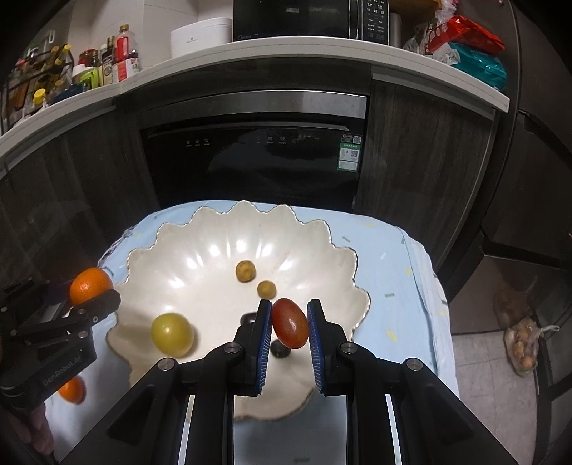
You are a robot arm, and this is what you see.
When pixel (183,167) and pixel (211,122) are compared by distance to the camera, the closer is pixel (211,122).
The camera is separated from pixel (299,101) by 36.9 cm.
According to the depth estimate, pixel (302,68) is 32.1 cm from the camera.
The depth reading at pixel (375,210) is 50.9 cm.
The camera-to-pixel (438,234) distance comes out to 51.4 cm.
